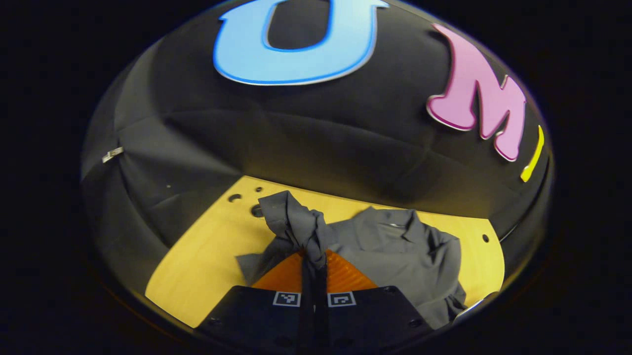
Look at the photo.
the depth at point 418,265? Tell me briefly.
Depth: 265 millimeters.
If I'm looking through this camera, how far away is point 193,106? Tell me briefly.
Around 266 millimeters.
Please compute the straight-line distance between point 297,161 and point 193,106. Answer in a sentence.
It comes to 329 millimeters.
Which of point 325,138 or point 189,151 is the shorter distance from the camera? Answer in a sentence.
It's point 325,138.
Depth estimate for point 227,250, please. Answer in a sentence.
It's roughly 280 millimeters from the lens.
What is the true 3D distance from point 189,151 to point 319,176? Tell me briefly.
432 millimeters or so.
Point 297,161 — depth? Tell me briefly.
About 367 millimeters from the camera.
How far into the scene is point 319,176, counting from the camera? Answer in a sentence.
That's 399 millimeters.
